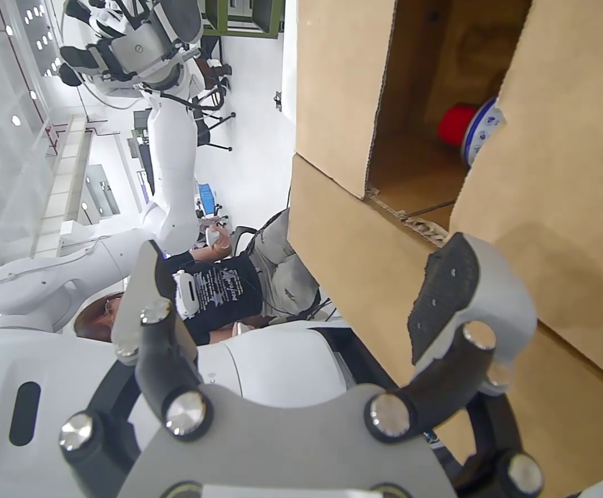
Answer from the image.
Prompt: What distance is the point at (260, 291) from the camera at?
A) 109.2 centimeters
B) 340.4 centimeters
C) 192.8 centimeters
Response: A) 109.2 centimeters

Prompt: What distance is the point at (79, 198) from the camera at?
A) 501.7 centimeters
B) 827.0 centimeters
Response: A) 501.7 centimeters

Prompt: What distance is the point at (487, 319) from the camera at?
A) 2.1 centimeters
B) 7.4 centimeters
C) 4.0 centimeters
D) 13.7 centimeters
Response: B) 7.4 centimeters

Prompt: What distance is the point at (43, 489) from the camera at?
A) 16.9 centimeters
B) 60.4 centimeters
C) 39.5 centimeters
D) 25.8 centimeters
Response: D) 25.8 centimeters

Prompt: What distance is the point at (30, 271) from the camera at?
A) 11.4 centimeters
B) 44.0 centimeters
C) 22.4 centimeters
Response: B) 44.0 centimeters

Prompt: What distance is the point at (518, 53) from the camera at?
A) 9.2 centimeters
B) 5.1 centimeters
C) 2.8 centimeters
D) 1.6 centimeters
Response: A) 9.2 centimeters

